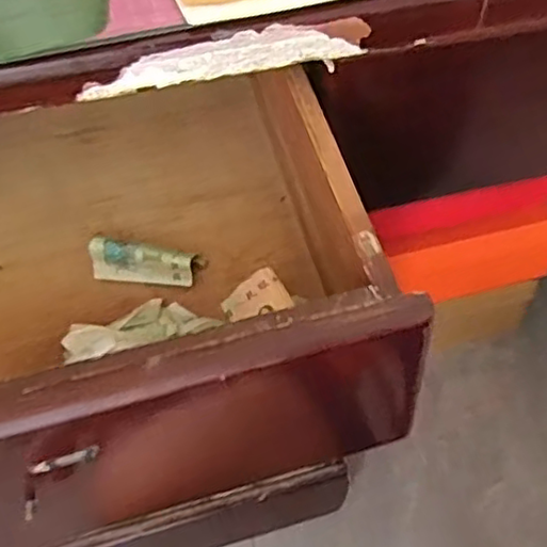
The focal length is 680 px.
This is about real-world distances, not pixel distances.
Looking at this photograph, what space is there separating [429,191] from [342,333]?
83.8cm

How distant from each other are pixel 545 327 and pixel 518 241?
197 mm

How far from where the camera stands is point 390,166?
106.4 centimetres

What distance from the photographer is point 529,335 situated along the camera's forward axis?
3.251 feet

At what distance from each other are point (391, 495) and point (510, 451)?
17.7cm

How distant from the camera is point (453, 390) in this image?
90.7cm

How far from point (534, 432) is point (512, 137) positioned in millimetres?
426

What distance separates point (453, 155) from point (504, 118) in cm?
9.5

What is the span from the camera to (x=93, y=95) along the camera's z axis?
34.0cm

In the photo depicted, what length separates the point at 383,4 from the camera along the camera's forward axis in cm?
33.4

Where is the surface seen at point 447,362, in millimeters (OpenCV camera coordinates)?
(242, 122, 912)

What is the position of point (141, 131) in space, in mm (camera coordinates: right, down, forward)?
(-92, -102, 507)

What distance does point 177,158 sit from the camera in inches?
19.32

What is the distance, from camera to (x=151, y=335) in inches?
15.59

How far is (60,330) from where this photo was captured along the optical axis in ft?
1.359

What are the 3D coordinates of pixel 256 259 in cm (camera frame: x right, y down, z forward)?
(-0.8, -0.9, 43.9)

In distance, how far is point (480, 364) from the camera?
0.919m

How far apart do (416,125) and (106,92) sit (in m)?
0.762
